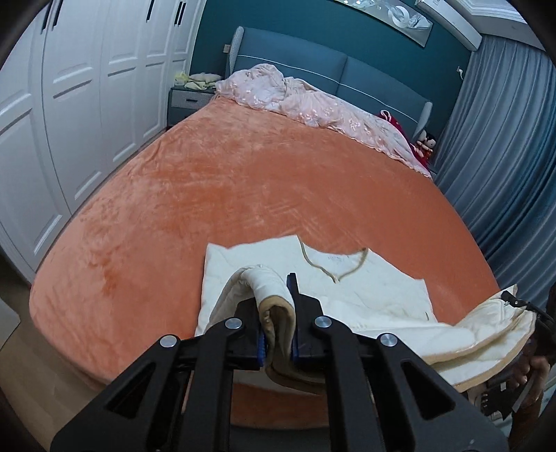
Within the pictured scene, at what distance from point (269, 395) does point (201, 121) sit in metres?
1.00

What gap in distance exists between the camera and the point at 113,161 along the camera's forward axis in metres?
1.04

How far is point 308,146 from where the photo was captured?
3.134ft

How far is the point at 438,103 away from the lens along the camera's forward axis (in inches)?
59.49

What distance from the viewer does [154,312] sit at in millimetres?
278

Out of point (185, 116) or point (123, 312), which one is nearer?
point (123, 312)

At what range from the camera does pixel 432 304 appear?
17.77 inches

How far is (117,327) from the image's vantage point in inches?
9.17

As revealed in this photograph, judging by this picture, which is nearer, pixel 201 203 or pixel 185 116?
pixel 201 203

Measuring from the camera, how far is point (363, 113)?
4.519 ft

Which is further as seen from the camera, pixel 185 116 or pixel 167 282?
pixel 185 116

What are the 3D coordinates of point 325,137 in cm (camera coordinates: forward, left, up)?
(115.1, -27.5, 51.4)

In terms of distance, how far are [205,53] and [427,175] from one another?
223.4cm

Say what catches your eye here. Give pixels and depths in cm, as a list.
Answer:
- orange bed (243, 195): 55.9 cm
- cream jacket (351, 296): 39.4 cm

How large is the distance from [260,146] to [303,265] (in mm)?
566

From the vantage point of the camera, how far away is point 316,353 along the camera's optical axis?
6.2 cm

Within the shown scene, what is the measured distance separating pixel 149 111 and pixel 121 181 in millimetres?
1259

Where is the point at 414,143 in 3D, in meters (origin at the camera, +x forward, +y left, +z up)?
(1.747, -1.385, 0.834)
